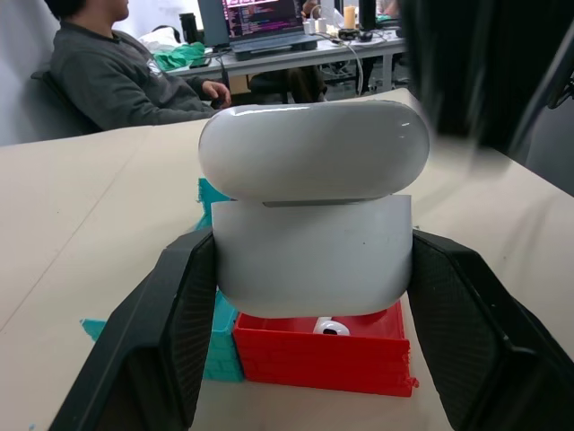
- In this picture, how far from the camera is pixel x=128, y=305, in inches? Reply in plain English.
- 2.6 inches or so.
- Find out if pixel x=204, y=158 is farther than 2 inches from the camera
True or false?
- true
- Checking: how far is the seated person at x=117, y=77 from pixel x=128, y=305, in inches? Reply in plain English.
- I get 35.2 inches.
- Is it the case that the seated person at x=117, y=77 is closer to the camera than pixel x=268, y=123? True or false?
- false
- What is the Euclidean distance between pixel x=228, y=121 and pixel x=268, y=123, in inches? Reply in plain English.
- They're about 0.4 inches apart.
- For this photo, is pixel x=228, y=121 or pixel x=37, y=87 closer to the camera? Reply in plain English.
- That's pixel x=228, y=121.
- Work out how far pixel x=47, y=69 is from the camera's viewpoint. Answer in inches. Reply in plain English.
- 32.9 inches or so.
